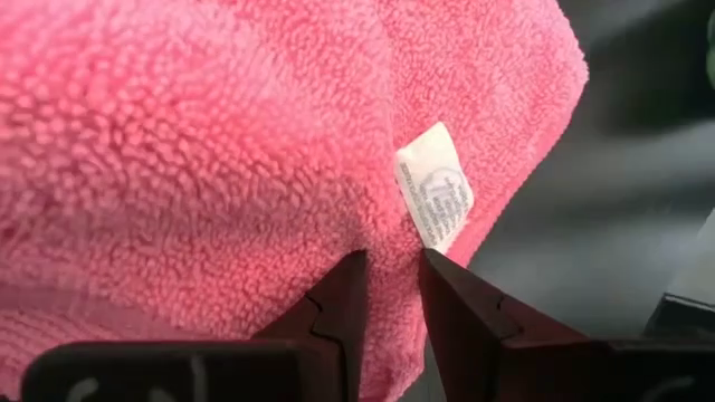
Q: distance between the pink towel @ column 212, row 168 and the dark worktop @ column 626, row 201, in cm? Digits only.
21.2

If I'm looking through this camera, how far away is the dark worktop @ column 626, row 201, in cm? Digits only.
19.5

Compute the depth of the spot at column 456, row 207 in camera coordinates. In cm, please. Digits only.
11.6

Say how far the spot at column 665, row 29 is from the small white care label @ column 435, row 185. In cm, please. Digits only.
19.0

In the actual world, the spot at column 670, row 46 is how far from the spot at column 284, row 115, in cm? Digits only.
23.4

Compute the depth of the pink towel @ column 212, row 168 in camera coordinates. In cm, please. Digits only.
7.7

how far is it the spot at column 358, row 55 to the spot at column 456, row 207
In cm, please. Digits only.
5.5

